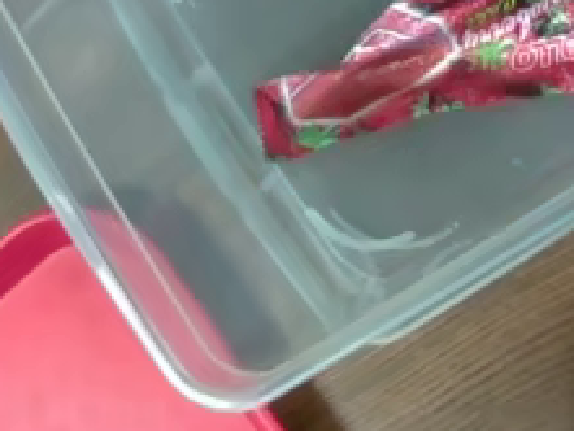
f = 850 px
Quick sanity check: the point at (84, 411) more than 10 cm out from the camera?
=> Yes.
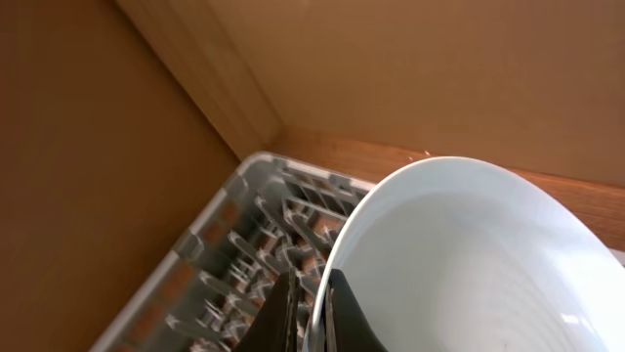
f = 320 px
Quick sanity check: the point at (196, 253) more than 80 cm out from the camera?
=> No.
